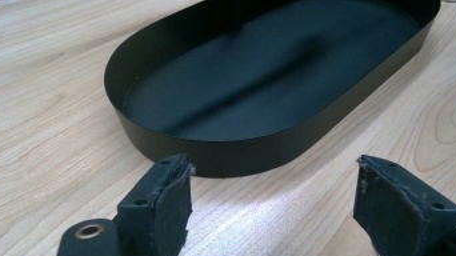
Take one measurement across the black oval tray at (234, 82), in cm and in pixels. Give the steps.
True size ~ 17.9 cm
Opposite edges: (106, 88), (376, 88)
Size in the image = 376 - 106 = 270 px
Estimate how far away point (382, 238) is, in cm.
8.3
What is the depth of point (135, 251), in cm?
7.3
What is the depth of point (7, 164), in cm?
17.4
